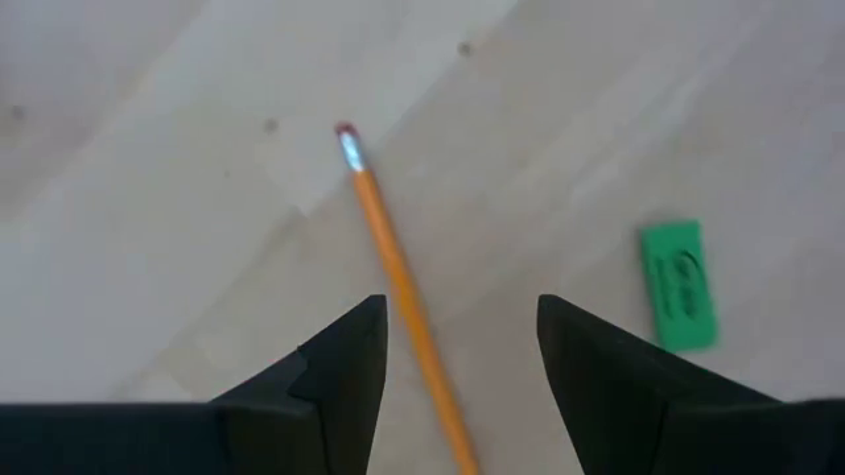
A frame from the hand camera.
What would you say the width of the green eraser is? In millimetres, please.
20
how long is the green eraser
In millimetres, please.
45
